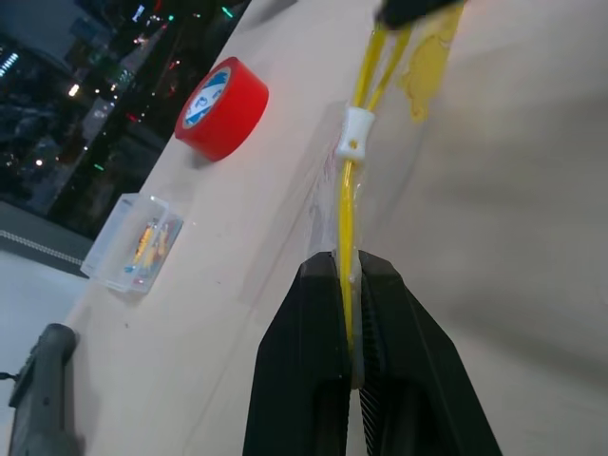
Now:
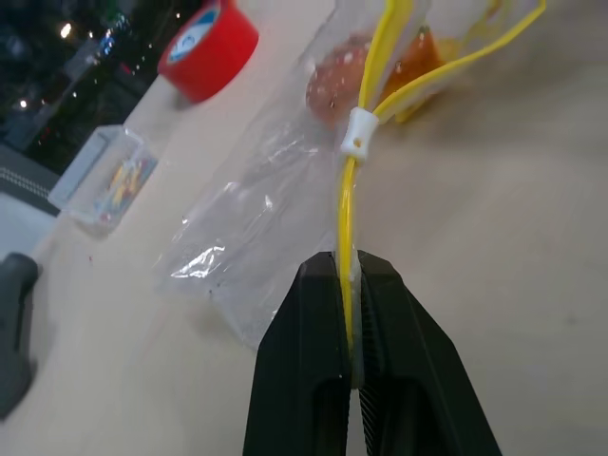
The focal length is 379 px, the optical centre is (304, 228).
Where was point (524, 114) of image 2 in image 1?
[557, 164]
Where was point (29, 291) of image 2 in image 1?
[69, 361]
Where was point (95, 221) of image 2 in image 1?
[128, 286]
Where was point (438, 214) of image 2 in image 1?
[483, 272]
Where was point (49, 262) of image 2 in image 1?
[86, 330]
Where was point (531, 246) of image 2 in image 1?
[590, 305]
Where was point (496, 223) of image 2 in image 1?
[547, 281]
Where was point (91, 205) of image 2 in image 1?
[122, 270]
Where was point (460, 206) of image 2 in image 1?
[505, 263]
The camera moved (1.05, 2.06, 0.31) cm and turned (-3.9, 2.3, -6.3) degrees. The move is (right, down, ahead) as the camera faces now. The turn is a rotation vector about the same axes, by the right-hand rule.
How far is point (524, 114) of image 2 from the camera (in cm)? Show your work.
Same point in image 1: (557, 164)
Lens distortion: small
With the camera's turn undone = (557, 164) rotated by (3.9, -2.3, 6.3) degrees = (545, 166)
Parallax in y = 166 - 114 = 52 px
Pixels from centre = 166 - 228 = -62 px
Depth = (focal length · move down - pixels from centre · move ahead) / parallax = (379 · 2.06 - (-62) · 0.31) / 52 = (780.74 - (-19.22)) / 52 = 799.96 / 52 = 15.4 cm
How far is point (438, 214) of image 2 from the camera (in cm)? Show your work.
Same point in image 1: (483, 272)
Lens distortion: small
With the camera's turn undone = (483, 272) rotated by (3.9, -2.3, 6.3) degrees = (459, 264)
Parallax in y = 264 - 214 = 50 px
Pixels from centre = 264 - 228 = 36 px
Depth = (focal length · move down - pixels from centre · move ahead) / parallax = (379 · 2.06 - 36 · 0.31) / 50 = (780.74 - 11.16) / 50 = 769.58 / 50 = 15.4 cm
